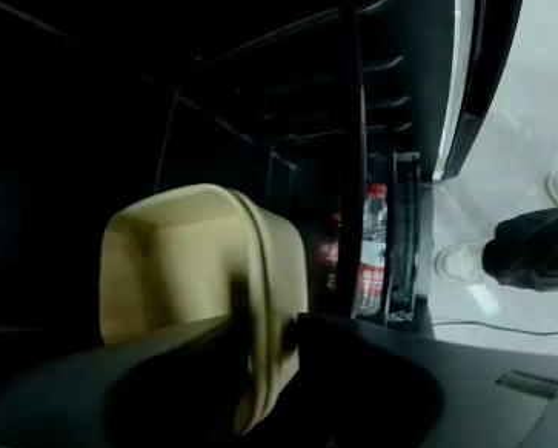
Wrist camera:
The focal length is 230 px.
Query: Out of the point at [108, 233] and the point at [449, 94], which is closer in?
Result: point at [108, 233]
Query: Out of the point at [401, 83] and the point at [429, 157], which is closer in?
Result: point at [401, 83]
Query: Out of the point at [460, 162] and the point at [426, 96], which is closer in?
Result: point at [426, 96]
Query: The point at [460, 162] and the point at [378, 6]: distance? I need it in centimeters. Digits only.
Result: 46.8
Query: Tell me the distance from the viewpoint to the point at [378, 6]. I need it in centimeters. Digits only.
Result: 12.7
